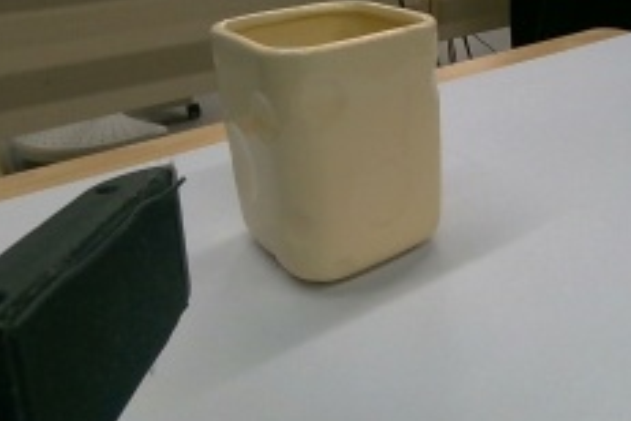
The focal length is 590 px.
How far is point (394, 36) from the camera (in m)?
0.24
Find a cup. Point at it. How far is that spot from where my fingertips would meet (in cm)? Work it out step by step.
Where the fingertips would meet: pixel (456, 189), depth ~ 11.4 cm
Cup: pixel (326, 66), depth ~ 22.3 cm
Forward = object depth - fingertip depth = 22.3 - 11.4 = 10.9 cm
Right of the fingertips ~ -3.9 cm
Down from the fingertips ~ -3.9 cm
Distance = sqrt(forward**2 + right**2 + down**2) = sqrt(10.9**2 + (-3.9)**2 + (-3.9)**2) = 12.2 cm
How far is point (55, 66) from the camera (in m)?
1.28
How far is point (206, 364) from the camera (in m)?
0.23
